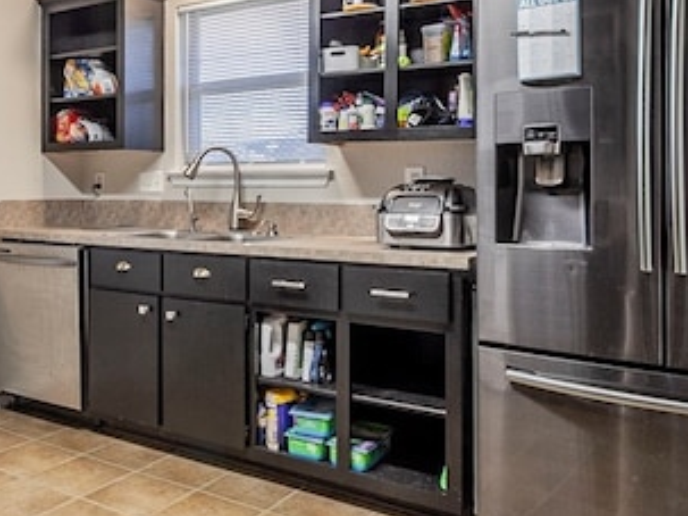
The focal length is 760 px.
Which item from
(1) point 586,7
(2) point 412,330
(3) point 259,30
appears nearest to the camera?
(1) point 586,7

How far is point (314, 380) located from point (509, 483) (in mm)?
897

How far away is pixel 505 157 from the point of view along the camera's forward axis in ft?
7.80

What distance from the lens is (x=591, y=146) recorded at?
7.32ft

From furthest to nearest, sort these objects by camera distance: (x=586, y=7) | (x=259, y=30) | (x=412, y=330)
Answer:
1. (x=259, y=30)
2. (x=412, y=330)
3. (x=586, y=7)

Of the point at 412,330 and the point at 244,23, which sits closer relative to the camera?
the point at 412,330

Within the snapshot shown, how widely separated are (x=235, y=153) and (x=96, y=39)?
1.11 m

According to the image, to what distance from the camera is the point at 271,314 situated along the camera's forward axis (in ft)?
10.3

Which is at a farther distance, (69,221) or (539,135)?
(69,221)

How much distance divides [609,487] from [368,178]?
1666 mm

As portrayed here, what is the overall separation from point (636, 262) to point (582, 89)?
1.60ft

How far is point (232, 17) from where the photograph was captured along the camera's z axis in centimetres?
381

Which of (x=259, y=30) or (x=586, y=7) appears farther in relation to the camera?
(x=259, y=30)

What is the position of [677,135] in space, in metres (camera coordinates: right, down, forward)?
(0.84, -0.33, 2.11)

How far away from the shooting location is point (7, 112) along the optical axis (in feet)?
12.5

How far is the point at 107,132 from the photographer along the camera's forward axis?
3927mm

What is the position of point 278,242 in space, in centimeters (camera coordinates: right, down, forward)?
(-28, -7, 315)

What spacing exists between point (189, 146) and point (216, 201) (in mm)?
370

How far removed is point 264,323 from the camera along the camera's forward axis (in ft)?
10.3

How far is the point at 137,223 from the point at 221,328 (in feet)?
4.10

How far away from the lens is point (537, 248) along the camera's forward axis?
2.31 meters

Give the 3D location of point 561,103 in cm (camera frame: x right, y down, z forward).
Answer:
(60, -44, 225)

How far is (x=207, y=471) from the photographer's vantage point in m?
3.22
